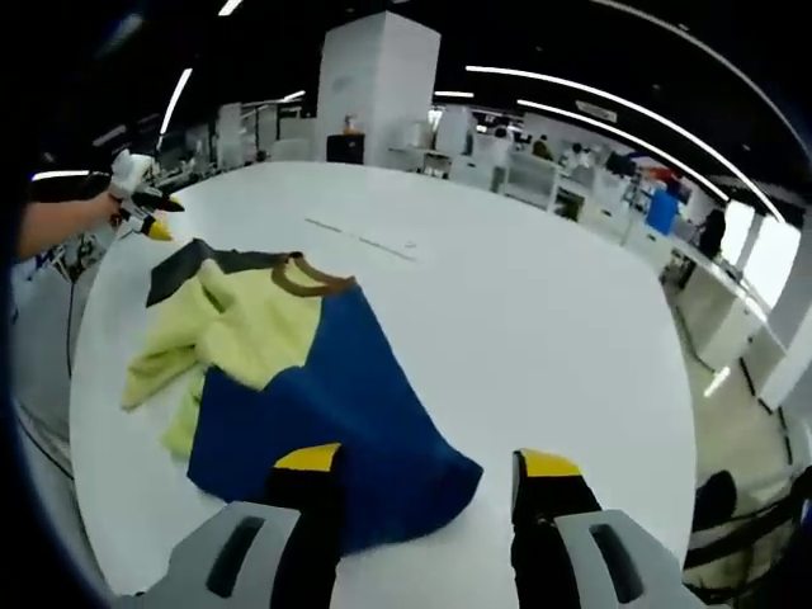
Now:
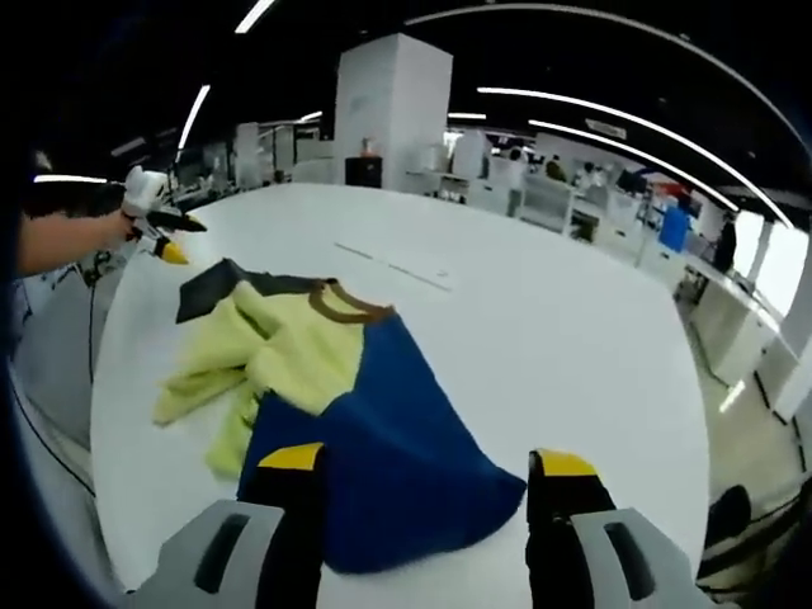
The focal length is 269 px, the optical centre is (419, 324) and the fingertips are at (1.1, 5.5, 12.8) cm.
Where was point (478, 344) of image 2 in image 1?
[443, 316]
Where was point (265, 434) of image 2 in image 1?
[210, 411]
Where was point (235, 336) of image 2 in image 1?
[196, 316]
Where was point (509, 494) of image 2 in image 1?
[464, 480]
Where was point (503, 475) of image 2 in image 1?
[459, 458]
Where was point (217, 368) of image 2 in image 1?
[175, 347]
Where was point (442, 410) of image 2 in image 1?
[399, 387]
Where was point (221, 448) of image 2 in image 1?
[176, 428]
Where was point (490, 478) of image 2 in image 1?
[446, 463]
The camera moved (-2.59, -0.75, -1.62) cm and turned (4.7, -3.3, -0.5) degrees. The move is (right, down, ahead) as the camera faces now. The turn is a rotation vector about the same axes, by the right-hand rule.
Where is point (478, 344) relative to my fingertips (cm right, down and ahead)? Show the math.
Same point in image 1: (443, 316)
Lens distortion: too large to triangulate
Estimated depth ~ 30.2 cm
Right of the camera ~ 6.8 cm
Down from the camera ~ 2.3 cm
Offset = (right, down, depth) - fingertips = (6.8, 2.3, 30.2) - (1.1, 5.5, 12.8) = (5.7, -3.2, 17.4) cm
Is that point where the fingertips would close? no
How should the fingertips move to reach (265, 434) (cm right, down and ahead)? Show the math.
Same point in image 1: (210, 411)
Lens distortion: too large to triangulate
Estimated depth ~ 15.2 cm
Right of the camera ~ -10.6 cm
Down from the camera ~ 7.6 cm
Offset = (right, down, depth) - fingertips = (-10.6, 7.6, 15.2) - (1.1, 5.5, 12.8) = (-11.7, 2.1, 2.4) cm
Is that point where the fingertips would close? no
